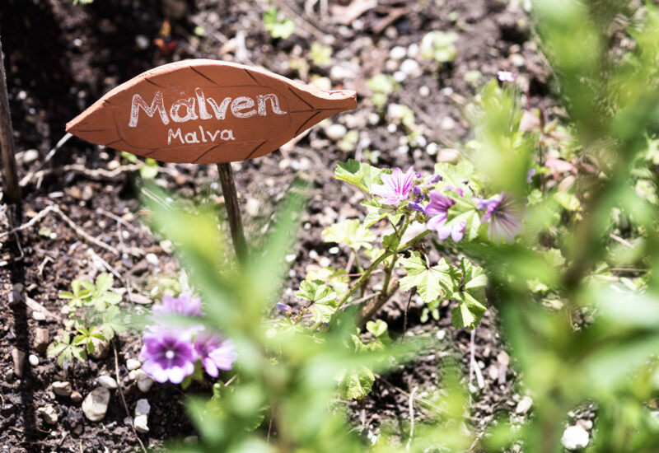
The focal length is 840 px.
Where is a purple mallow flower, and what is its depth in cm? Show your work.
Position in the image: (168, 354)
Edges: (147, 331), (187, 375)
Size in the image = sqrt((187 - 147)**2 + (375 - 331)**2) = 59 px
Real size ~ 3.8 cm
Distance from the camera = focal length * real size / size in the image = 840 * 3.8 / 59 = 54.1 cm
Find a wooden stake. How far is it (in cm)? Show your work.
Position in the image: (233, 210)
Edges: (224, 163), (243, 262)
Size in the image = sqrt((243 - 224)**2 + (262 - 163)**2) = 101 px
Real size ~ 8.5 cm
Distance from the camera = focal length * real size / size in the image = 840 * 8.5 / 101 = 70.7 cm
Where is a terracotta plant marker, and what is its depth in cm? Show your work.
Position in the image: (207, 119)
Edges: (67, 126), (356, 106)
Size in the image = sqrt((356 - 67)**2 + (126 - 106)**2) = 290 px
Real size ~ 22.4 cm
Distance from the camera = focal length * real size / size in the image = 840 * 22.4 / 290 = 64.9 cm
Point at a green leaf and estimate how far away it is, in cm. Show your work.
Position in the image: (469, 296)
Edges: (466, 328), (473, 264)
Size in the image = sqrt((473 - 466)**2 + (328 - 264)**2) = 64 px
Real size ~ 4.9 cm
Distance from the camera = focal length * real size / size in the image = 840 * 4.9 / 64 = 64.3 cm
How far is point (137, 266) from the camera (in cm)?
84.1
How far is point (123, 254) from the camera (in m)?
0.85
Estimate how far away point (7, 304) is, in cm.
77.4
